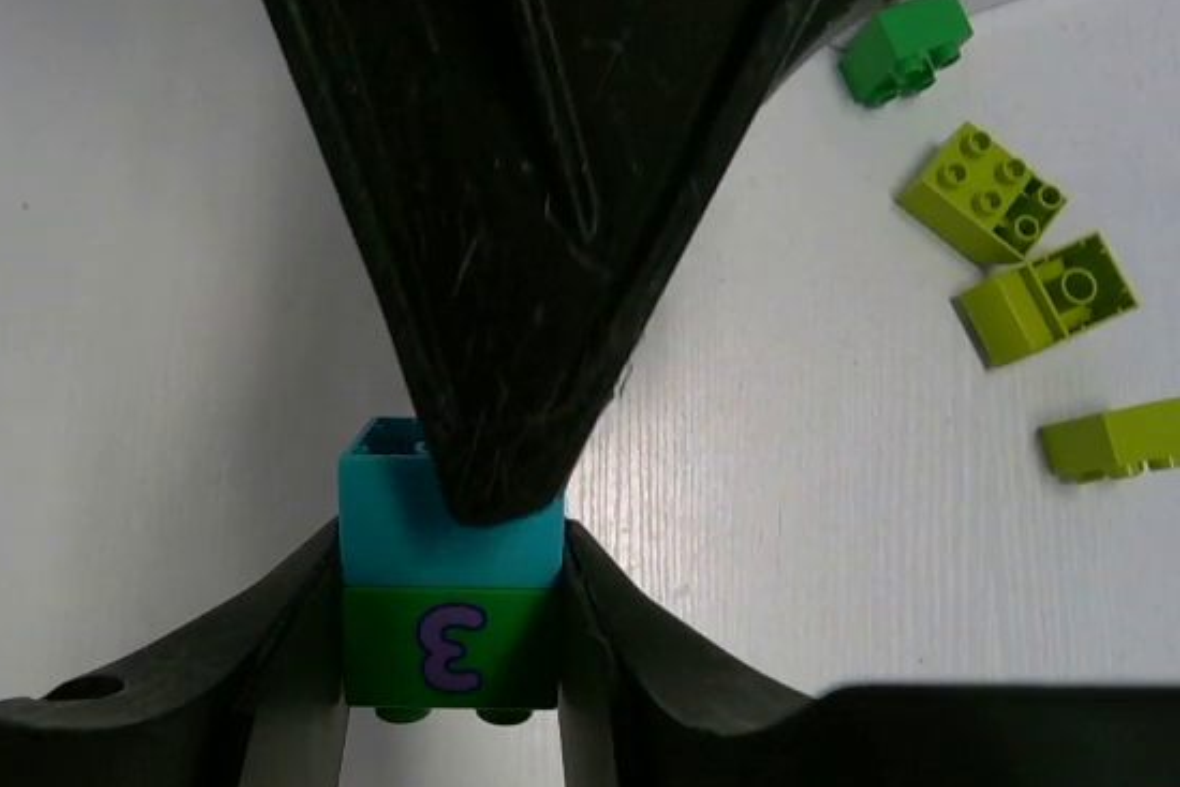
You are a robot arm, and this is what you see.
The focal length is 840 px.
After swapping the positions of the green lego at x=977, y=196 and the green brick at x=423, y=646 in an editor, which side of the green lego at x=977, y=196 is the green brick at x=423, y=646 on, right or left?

Right.

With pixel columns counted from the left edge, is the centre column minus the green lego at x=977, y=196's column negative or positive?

Negative.

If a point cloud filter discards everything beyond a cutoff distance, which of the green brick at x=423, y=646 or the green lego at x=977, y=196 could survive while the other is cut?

The green brick.

